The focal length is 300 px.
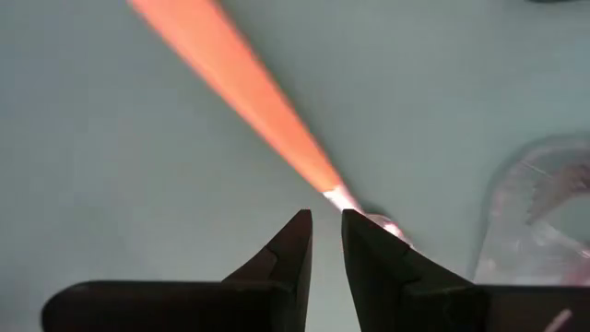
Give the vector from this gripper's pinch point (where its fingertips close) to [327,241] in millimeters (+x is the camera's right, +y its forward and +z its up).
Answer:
(6, 49, -19)

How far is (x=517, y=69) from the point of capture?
0.126 meters

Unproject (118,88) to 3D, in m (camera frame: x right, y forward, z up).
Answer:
(-0.071, 0.117, 0.032)

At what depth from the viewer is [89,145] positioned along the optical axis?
0.126 meters

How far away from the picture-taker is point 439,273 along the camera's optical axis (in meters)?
0.061

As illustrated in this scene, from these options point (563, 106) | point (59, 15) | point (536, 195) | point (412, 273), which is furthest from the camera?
point (536, 195)

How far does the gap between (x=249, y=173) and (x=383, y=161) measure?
63 millimetres

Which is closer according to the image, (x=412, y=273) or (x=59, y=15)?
(x=412, y=273)

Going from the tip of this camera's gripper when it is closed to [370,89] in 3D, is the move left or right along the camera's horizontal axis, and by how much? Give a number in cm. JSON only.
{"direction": "right", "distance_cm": 2.0}

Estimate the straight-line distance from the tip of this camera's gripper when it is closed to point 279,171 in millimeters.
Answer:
39

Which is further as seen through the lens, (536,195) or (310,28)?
(536,195)

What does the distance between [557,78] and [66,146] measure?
0.214 m

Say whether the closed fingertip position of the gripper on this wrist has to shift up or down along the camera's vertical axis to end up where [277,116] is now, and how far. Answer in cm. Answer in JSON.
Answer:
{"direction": "up", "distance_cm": 4.1}

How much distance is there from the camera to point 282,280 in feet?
0.190

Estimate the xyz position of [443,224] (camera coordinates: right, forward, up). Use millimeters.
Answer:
(79, 161, -30)

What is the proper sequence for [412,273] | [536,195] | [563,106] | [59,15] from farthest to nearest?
[536,195] > [563,106] > [59,15] > [412,273]

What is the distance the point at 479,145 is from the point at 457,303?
123mm

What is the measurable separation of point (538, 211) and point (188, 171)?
18.5cm

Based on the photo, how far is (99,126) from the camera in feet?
0.404

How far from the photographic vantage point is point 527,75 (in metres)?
0.128

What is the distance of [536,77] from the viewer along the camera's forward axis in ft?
0.421

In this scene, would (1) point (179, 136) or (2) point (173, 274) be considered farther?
(2) point (173, 274)

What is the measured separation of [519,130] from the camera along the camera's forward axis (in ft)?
0.458

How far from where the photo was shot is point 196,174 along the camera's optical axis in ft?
0.448

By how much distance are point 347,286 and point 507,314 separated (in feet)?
0.491

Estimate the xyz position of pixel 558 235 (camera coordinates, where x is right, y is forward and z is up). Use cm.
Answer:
(15.1, 17.1, -3.9)

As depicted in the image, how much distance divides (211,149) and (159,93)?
0.101 feet
